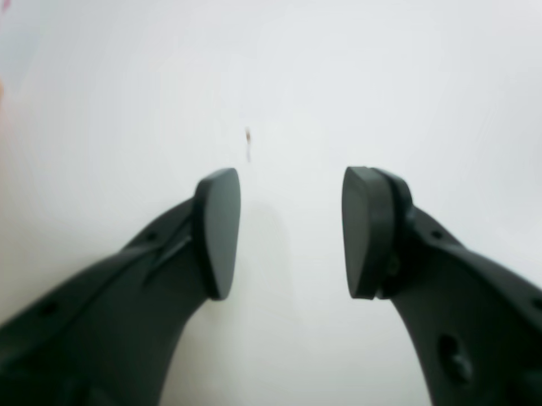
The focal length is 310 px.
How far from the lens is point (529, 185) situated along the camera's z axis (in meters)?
0.173

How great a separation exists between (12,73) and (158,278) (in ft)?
0.907

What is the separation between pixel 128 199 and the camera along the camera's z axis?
0.205 metres

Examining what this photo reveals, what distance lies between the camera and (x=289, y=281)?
0.571 ft

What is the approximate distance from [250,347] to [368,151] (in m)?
0.137

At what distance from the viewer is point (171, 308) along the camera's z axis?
0.273ft

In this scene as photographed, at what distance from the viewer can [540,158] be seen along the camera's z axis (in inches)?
7.01

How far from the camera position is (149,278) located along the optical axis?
7.5 centimetres

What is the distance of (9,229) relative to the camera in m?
0.215

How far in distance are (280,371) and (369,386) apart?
0.154 ft

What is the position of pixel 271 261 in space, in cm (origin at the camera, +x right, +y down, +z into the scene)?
(0.1, 3.4, 17.9)

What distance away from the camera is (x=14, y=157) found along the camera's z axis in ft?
0.758

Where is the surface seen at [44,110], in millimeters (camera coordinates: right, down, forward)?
(-165, -68, 240)

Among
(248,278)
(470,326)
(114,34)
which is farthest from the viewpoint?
(114,34)

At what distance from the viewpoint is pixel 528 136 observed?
0.604 feet

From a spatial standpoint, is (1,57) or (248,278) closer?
(248,278)

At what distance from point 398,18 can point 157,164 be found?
0.680 feet

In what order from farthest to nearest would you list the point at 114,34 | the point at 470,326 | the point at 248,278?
1. the point at 114,34
2. the point at 248,278
3. the point at 470,326

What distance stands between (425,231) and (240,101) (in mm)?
172

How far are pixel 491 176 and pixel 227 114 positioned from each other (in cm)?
17.7

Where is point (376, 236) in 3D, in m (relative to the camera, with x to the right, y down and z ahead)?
(0.028, 0.009, 0.079)

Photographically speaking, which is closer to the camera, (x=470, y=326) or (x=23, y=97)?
(x=470, y=326)

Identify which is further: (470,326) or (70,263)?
(70,263)
